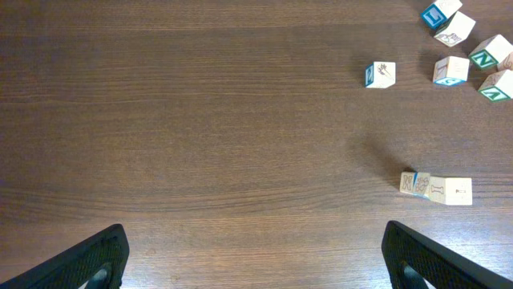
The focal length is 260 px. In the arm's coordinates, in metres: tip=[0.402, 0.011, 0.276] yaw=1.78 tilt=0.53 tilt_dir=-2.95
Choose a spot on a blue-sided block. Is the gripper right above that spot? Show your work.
Blue-sided block: pixel (434, 17)
Where the gripper would land: (254, 182)
Gap right in the image ≈ 0.263 m
Gap up in the image ≈ 0.247 m
Image right, in the arm's axes = (cos(yaw), sin(yaw)) = (cos(1.78), sin(1.78)) = (-0.208, 0.978)
Image up, in the arm's axes = (-sin(yaw), cos(yaw)) = (-0.978, -0.208)
Move = gap right × image right + gap up × image up = 0.263 × (-0.208, 0.978) + 0.247 × (-0.978, -0.208) = (-0.296, 0.206) m
New position = tip + move = (0.402, 0.011) + (-0.296, 0.206) = (0.106, 0.217) m
Distance to move = √((-0.296)² + 0.206²) = 0.361 m
Lined up (within 0.02 m)? 0.361 ≥ 0.02, so no
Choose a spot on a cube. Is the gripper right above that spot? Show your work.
Cube: pixel (380, 71)
Where the gripper would land: (254, 182)
Gap right in the image ≈ 0.173 m
Gap up in the image ≈ 0.157 m
Image right, in the arm's axes = (cos(yaw), sin(yaw)) = (cos(1.78), sin(1.78)) = (-0.208, 0.978)
Image up, in the arm's axes = (-sin(yaw), cos(yaw)) = (-0.978, -0.208)
Move = gap right × image right + gap up × image up = 0.173 × (-0.208, 0.978) + 0.157 × (-0.978, -0.208) = (-0.190, 0.137) m
New position = tip + move = (0.402, 0.011) + (-0.190, 0.137) = (0.212, 0.148) m
Distance to move = √((-0.190)² + 0.137²) = 0.234 m
Lined up (within 0.02 m)? 0.234 ≥ 0.02, so no
